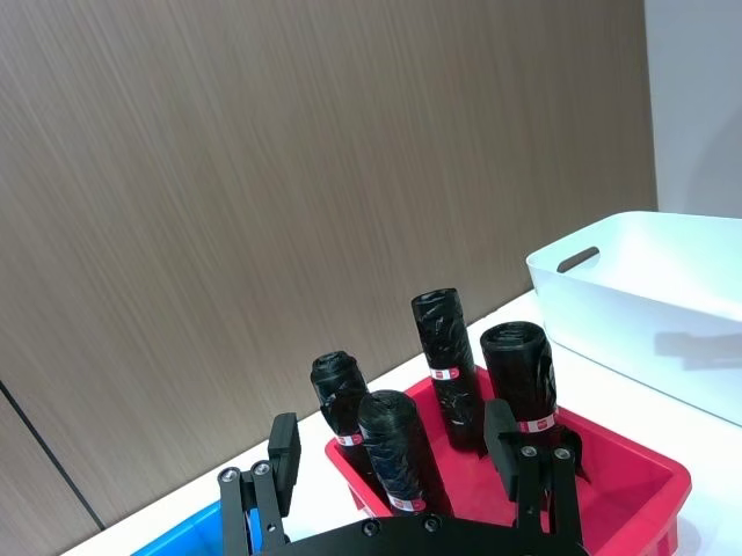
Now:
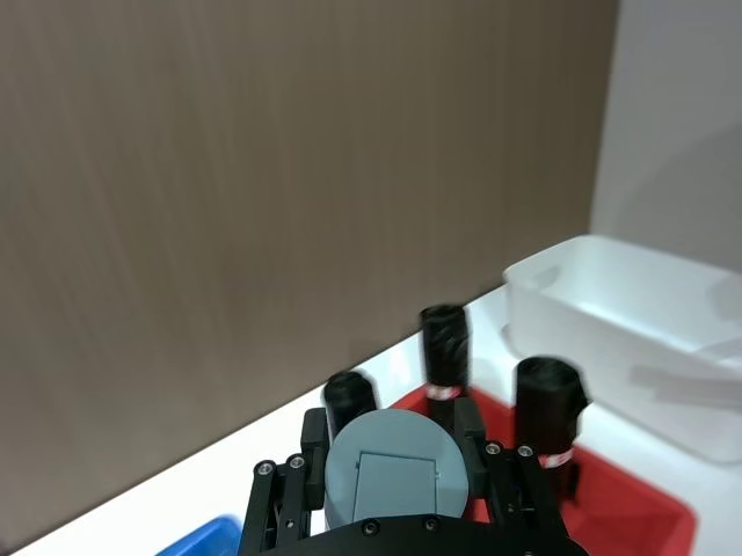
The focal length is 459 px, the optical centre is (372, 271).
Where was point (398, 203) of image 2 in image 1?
[414, 206]
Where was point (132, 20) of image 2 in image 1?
[150, 90]
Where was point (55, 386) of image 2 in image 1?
[124, 387]
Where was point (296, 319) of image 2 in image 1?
[327, 323]
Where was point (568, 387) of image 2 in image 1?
[531, 345]
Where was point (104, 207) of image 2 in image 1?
[146, 239]
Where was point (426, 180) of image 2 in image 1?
[440, 181]
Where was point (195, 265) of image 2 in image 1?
[226, 280]
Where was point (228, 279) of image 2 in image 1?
[258, 290]
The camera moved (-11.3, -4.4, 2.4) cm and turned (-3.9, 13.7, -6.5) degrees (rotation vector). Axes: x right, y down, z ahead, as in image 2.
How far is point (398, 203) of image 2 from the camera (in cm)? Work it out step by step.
Same point in image 1: (414, 206)
Lens distortion: small
Corrected for the turn = (414, 206) rotated by (3.9, -13.7, 6.5) degrees = (313, 172)
Disparity in x = 313 - 398 = -85 px
Pixels from centre = 313 - 372 = -59 px
Depth = (focal length · move right - pixels from centre · move ahead) / disparity = (459 · (-11.3) - (-59) · 2.4) / (-85) = (-5186.7 - (-141.6)) / (-85) = -5045.1 / (-85) = 59.4 cm
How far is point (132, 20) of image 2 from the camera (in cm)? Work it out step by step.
Same point in image 1: (150, 90)
Lens distortion: small
Corrected for the turn = (150, 90) rotated by (3.9, -13.7, 6.5) degrees = (12, -17)
Disparity in x = 12 - 132 = -120 px
Pixels from centre = 12 - 372 = -360 px
Depth = (focal length · move right - pixels from centre · move ahead) / disparity = (459 · (-11.3) - (-360) · 2.4) / (-120) = (-5186.7 - (-864)) / (-120) = -4322.7 / (-120) = 36.0 cm
